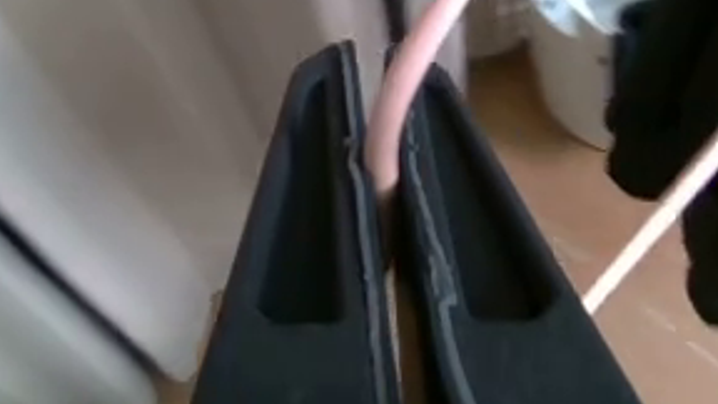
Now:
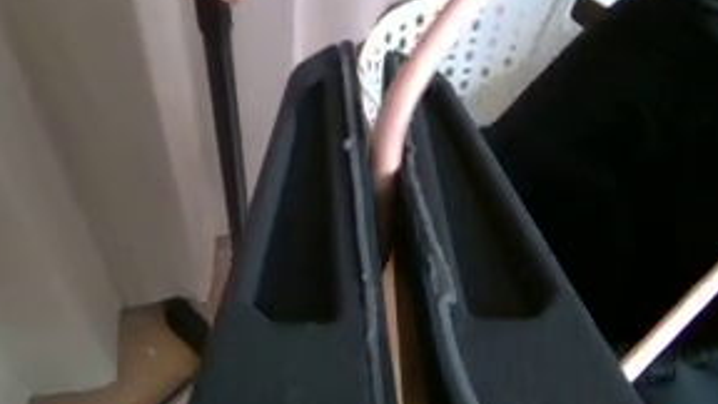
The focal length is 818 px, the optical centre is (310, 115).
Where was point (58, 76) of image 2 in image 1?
out of view
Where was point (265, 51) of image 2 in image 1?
out of view
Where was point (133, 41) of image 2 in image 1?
out of view
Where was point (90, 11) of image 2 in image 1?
out of view
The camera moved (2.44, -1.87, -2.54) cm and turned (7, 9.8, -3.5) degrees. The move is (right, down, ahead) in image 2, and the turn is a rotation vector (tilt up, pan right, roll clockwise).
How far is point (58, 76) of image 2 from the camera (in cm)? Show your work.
Same point in image 1: out of view, so can't triangulate
Depth ≈ 83.2 cm
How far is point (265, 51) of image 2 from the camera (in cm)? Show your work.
Same point in image 1: out of view, so can't triangulate
Depth ≈ 102.0 cm
